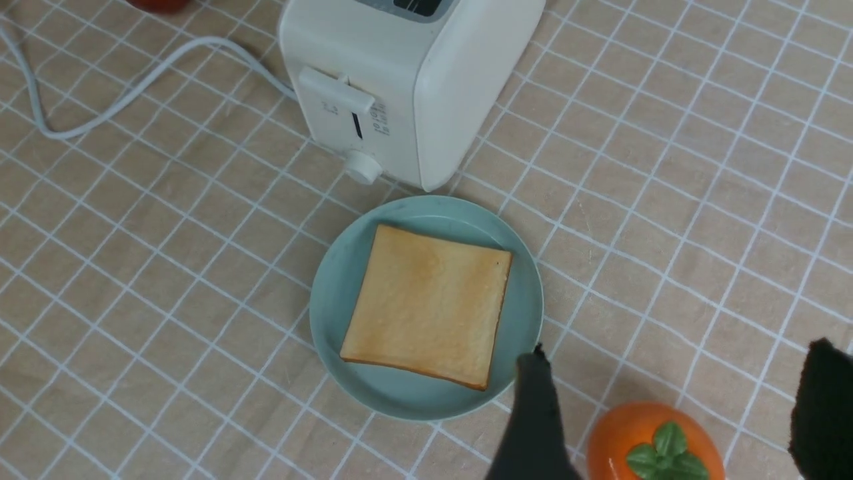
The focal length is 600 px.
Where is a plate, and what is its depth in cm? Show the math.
Location: (407, 395)
Edges: (364, 405), (486, 210)
Apparent size = √((486 - 364)² + (405 - 210)²) = 230 px
Physical size ≈ 19.0 cm
Depth = focal length · physical size / apparent size = 600 · 19.0 / 230 = 49.6 cm
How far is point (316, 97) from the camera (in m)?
0.454
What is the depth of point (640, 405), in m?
0.418
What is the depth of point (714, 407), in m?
0.462
